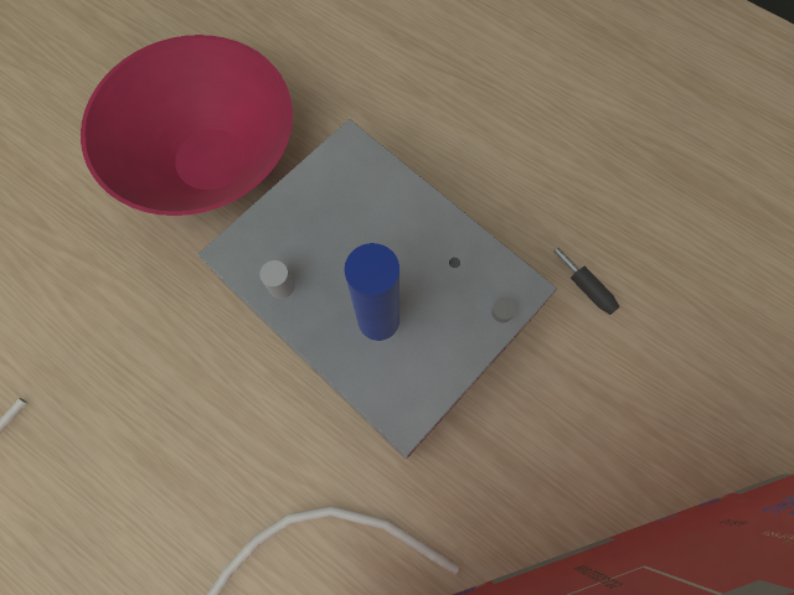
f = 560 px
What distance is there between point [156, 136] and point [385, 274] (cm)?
21.6 cm
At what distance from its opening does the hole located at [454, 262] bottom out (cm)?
0.8 cm
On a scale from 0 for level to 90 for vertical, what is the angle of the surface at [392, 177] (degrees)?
0 deg
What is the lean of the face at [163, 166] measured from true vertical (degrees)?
43 deg
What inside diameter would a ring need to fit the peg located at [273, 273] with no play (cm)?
1.2 cm
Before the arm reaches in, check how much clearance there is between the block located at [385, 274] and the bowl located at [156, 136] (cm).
1.1 cm
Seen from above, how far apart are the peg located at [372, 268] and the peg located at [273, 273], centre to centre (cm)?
4.9 cm
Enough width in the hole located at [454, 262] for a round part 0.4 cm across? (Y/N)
Y
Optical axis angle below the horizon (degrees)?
72 deg
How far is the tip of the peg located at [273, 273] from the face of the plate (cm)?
1.8 cm
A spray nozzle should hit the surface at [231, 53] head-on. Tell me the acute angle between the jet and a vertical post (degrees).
54 deg
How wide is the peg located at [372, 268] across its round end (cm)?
2.0 cm
